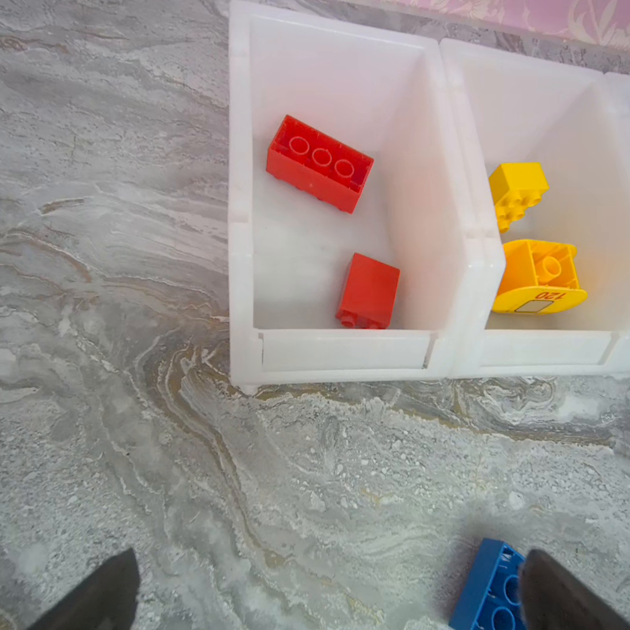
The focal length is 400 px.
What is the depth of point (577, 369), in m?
0.243
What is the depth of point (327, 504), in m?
0.219
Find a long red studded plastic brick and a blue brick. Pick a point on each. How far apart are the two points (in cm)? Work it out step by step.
Long red studded plastic brick: at (323, 167), depth ≈ 25.6 cm
Blue brick: at (488, 611), depth ≈ 20.0 cm
Offset in the image plane ≈ 24.7 cm
Depth offset = 25.6 − 20.0 = 5.6 cm
Total distance = √(offset in the image plane² + depth offset²) = √(24.7² + 5.6²) = 25.3 cm
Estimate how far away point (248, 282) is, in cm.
17.3
